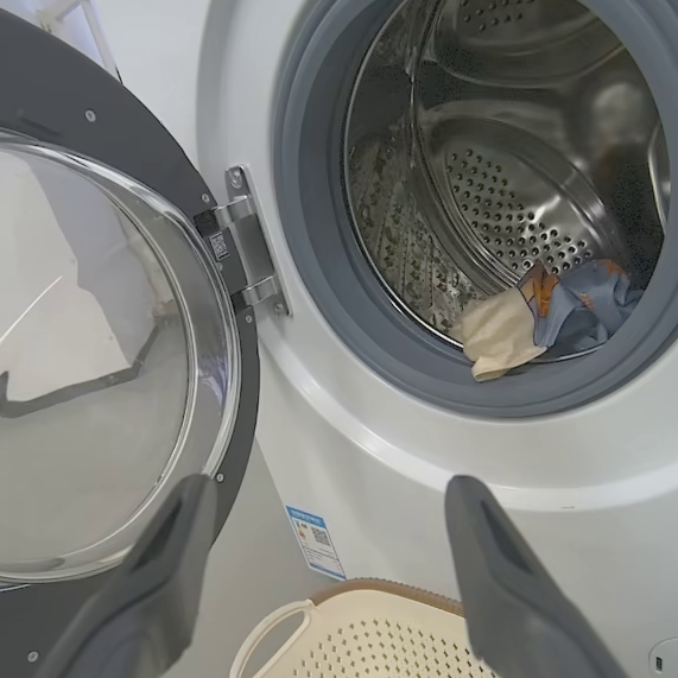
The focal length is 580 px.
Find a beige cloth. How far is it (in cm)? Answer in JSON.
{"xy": [499, 317], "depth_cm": 50.7}
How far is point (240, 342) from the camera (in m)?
0.505
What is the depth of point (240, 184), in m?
0.479
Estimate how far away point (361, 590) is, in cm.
55.0
